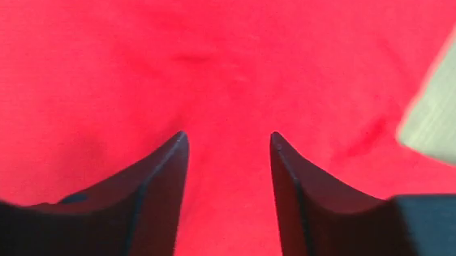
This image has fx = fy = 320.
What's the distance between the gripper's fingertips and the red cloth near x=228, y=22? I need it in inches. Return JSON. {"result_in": 3.6}
